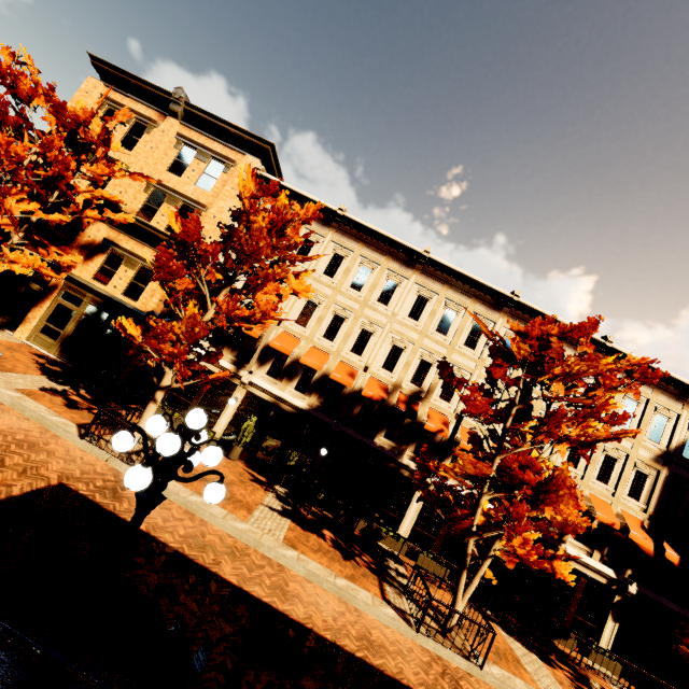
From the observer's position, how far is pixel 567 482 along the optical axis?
10078mm

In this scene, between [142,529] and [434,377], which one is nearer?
[142,529]

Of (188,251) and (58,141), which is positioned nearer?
(188,251)

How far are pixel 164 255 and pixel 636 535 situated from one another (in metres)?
21.9

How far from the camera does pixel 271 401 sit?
55.6 feet

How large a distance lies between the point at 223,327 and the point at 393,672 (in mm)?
9867

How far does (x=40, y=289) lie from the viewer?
57.1ft

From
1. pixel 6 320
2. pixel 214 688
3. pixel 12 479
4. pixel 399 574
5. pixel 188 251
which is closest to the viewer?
pixel 214 688

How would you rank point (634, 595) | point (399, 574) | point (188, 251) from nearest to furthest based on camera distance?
1. point (188, 251)
2. point (399, 574)
3. point (634, 595)

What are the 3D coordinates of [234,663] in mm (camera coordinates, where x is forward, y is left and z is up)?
(5875, 1882, -5444)

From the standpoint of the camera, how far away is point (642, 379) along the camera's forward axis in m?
11.3

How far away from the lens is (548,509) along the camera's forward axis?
1024 centimetres

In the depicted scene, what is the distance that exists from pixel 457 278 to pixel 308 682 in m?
16.4

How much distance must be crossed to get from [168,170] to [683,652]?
2984 centimetres

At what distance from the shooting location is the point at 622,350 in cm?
1698

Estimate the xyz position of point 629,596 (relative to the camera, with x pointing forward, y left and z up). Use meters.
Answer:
(15.62, -12.91, -11.44)

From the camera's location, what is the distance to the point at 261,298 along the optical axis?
11.3 meters

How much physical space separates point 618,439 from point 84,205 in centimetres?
2568

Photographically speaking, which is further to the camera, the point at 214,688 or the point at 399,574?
the point at 399,574

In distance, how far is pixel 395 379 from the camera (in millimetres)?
17391

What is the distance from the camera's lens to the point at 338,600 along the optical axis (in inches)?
372

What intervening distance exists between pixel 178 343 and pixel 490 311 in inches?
580

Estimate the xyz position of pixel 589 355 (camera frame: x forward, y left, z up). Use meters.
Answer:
(11.34, -8.06, -0.37)
